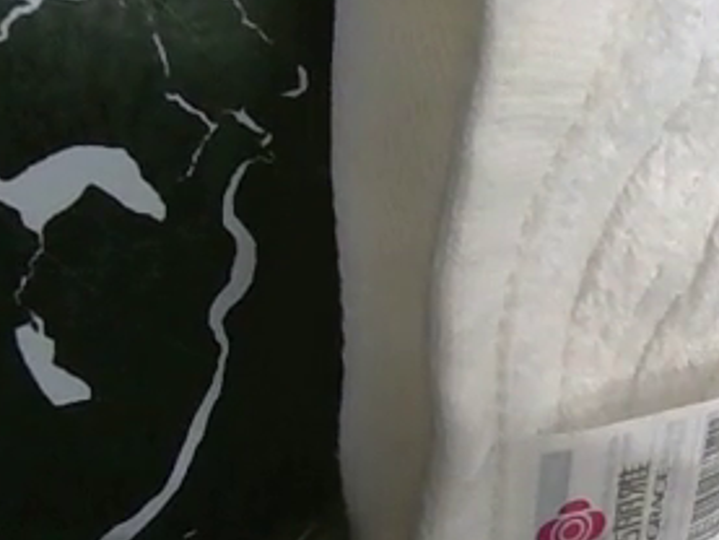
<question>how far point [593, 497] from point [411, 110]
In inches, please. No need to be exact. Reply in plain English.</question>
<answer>Taking depth into account, point [593, 497] and point [411, 110] are 2 in apart.</answer>
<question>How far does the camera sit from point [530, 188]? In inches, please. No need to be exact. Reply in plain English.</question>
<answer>From the viewpoint of this photo, point [530, 188] is 5 in away.</answer>
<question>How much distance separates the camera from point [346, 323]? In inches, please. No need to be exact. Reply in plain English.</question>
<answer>The distance from the camera to point [346, 323] is 5 in.</answer>
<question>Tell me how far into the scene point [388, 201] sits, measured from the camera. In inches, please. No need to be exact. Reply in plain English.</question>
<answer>Looking through the camera, point [388, 201] is about 5 in away.</answer>
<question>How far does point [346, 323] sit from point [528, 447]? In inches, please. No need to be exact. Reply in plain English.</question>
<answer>Going straight from point [528, 447] to point [346, 323] covers 1 in.</answer>
